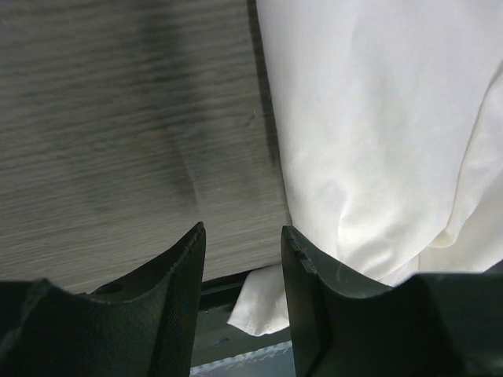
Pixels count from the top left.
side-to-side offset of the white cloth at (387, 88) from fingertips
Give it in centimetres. I'd say 6.1 centimetres right.
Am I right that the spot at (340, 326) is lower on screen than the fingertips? Yes.
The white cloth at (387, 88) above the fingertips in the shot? Yes.
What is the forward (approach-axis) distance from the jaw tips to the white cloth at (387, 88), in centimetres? That'd be 3.4 centimetres.
